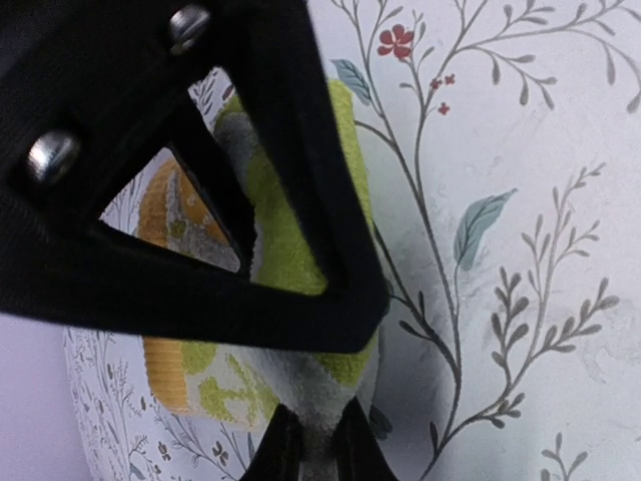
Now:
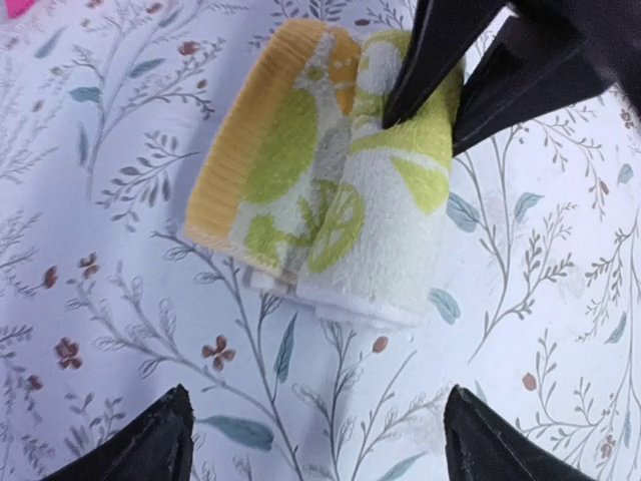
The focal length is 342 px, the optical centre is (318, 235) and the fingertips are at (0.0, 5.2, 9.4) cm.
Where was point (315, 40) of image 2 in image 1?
[164, 193]
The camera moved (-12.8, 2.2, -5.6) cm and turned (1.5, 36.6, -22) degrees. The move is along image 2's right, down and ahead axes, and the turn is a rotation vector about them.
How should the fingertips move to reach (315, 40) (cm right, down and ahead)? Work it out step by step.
Match in image 1: (164, 193)
Lens distortion: large, but it has little effect on this depth
Corrected for the turn = (164, 193) rotated by (-1.5, -36.6, 22) degrees = (-214, 11)
Disparity in x = -214 − 315 = -529 px
Pixels from centre = -214 − 318 = -532 px
Depth = (focal length × move right − pixels from centre × move ahead) / disparity = (342 × (-12.8) − (-532) × (-5.6)) / (-529) = (-4377.6 − 2979.2) / (-529) = -7356.8 / (-529) = 13.9 cm
Right of the camera ≈ -0.1 cm
Down from the camera ≈ -8.9 cm
Offset = (right, down, depth) − fingertips = (-0.1, -8.9, 13.9) − (0.0, 5.2, 9.4) = (-0.1, -14.1, 4.5) cm
Between the fingers? no
